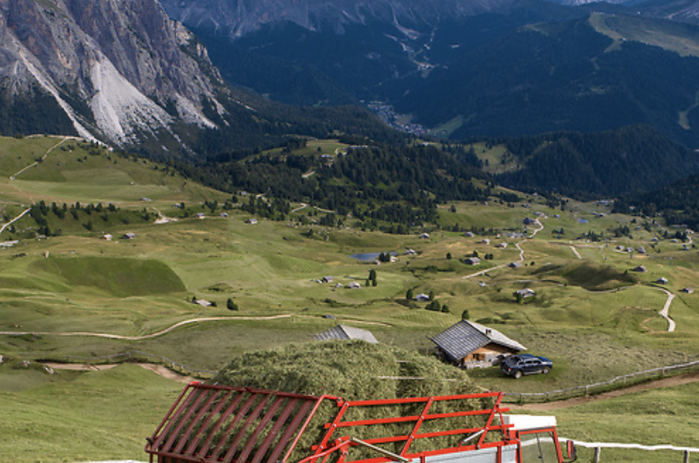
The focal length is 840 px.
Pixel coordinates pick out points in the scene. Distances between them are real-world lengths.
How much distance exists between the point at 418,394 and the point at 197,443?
4.03 meters

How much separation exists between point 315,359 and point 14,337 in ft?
233

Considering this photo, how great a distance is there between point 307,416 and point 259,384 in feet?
6.34

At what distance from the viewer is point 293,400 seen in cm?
1368

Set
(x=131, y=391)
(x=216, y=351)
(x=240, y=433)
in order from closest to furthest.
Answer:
(x=240, y=433) → (x=131, y=391) → (x=216, y=351)

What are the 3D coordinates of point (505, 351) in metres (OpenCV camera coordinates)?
(13.75, 10.62, 72.36)

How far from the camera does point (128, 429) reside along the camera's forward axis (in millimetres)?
41327

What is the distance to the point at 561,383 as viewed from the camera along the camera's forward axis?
63.8 metres

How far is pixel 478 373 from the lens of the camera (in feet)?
222

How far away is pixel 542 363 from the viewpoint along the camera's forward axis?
223 feet

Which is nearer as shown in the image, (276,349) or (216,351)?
(276,349)

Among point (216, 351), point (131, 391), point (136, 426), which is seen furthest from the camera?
point (216, 351)

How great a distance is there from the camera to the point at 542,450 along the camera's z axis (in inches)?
663

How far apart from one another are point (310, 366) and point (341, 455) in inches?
77.2

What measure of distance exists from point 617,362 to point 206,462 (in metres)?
61.4

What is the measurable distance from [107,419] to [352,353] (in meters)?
33.4

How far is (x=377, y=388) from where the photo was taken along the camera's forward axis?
14.5 metres

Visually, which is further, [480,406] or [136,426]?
[136,426]

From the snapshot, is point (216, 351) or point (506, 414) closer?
point (506, 414)

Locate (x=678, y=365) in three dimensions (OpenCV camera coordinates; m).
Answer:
(25.31, 10.31, 62.17)

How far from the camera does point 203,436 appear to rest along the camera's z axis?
46.7ft

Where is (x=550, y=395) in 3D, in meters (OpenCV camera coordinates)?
(13.64, 11.16, 55.22)

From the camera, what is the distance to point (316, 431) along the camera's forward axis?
13.2 m
